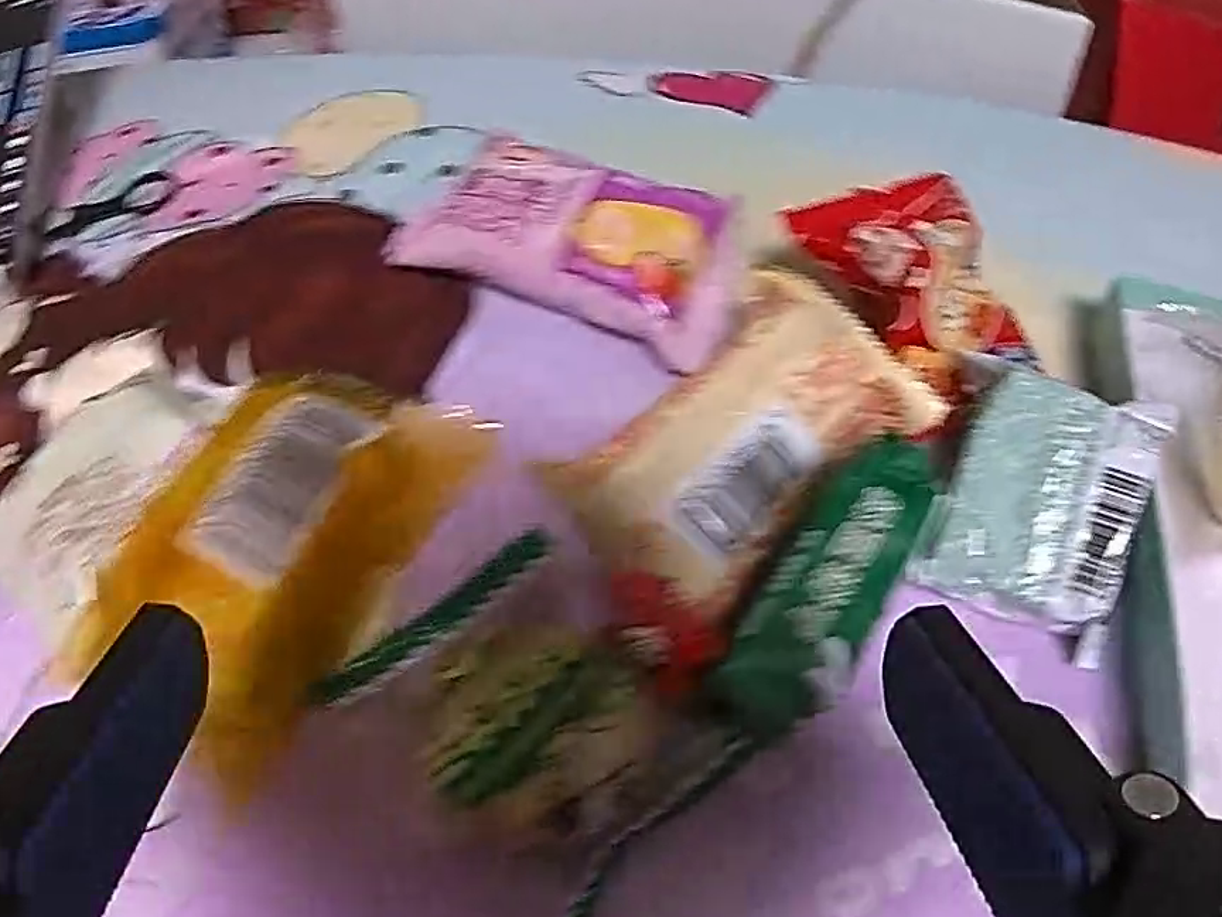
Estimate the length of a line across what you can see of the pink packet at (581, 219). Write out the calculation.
Actual size ≈ 4.7 cm
Edge pixels: (549, 306), (602, 167)
Size in the image = √((602 − 549)² + (306 − 167)²) = 149 px
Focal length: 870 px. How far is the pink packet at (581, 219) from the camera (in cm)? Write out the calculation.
Depth = focal length × actual size / size in the image = 870 × 4.7 / 149 = 27.4 cm
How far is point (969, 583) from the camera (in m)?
0.197
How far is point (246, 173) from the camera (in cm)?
33.8
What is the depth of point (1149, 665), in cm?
17.5
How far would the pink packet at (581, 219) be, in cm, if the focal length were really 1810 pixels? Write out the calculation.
Depth = focal length × actual size / size in the image = 1810 × 4.7 / 149 = 57.1 cm
